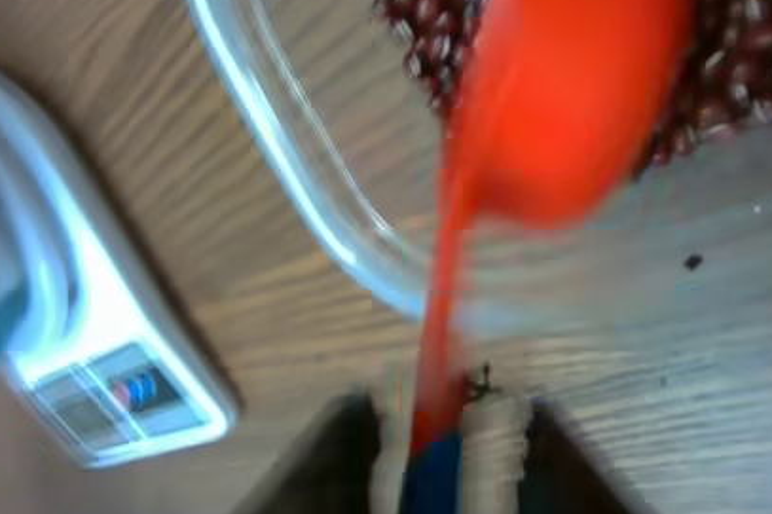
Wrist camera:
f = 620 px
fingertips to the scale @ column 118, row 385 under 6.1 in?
No

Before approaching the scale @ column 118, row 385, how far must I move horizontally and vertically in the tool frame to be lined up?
Left: 6.8 in, then down: 5.6 in

